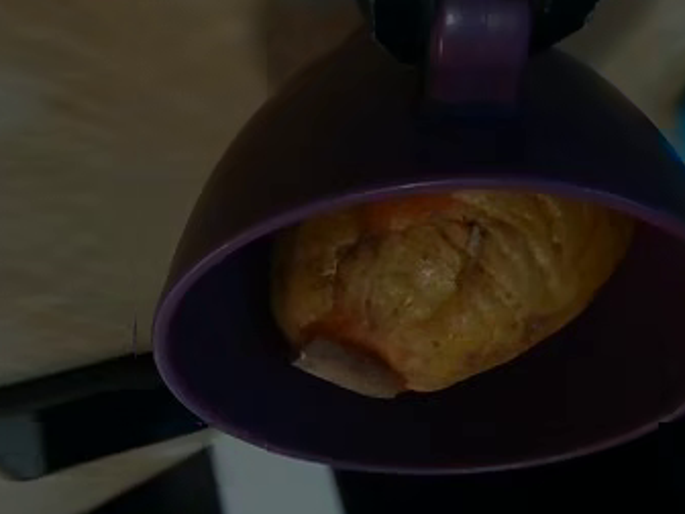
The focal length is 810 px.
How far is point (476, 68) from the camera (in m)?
0.089
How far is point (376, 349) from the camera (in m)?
0.152
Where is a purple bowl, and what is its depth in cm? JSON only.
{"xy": [231, 374], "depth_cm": 16.6}
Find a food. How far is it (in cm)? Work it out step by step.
Position in the image: (412, 292)
Opposite edges: (274, 314), (615, 267)
Size in the image = √((615 − 274)² + (314 − 267)²) = 344 px
True size ≈ 6.7 cm
Depth = focal length × true size / size in the image = 810 × 6.7 / 344 = 15.8 cm
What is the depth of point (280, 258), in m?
0.160
